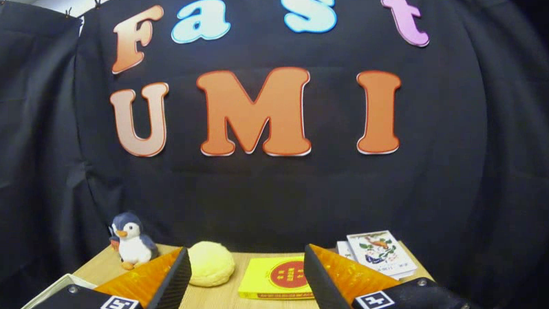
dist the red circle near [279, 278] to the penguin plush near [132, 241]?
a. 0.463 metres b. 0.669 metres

a.

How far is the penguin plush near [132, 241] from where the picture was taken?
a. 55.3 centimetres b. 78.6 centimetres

a.

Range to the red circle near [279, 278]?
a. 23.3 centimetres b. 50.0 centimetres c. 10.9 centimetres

b.

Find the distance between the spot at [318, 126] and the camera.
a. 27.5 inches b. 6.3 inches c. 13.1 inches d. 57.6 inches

a.

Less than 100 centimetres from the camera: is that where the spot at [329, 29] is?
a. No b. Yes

b.

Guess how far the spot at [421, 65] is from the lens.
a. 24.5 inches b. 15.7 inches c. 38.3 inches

a.

